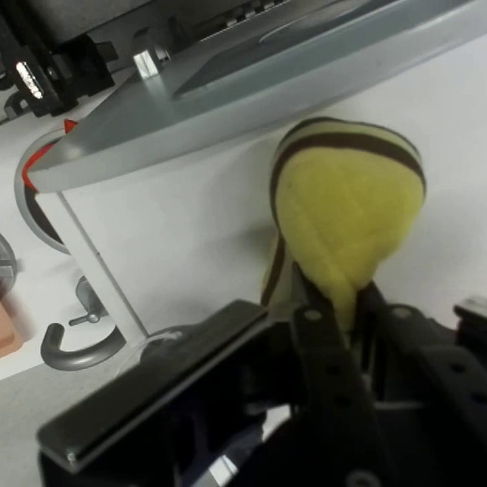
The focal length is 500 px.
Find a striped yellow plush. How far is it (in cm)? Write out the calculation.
Pixel: (346, 178)
Edges: (313, 282), (367, 123)
Size in the image = √((367 − 313)² + (282 − 123)²) = 168 px
Actual size ≈ 5.2 cm
Distance = focal length × actual size ÷ size in the image = 500 × 5.2 ÷ 168 = 15.5 cm
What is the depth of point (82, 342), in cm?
65.6
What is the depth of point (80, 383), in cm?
122.1
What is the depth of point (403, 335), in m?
0.119
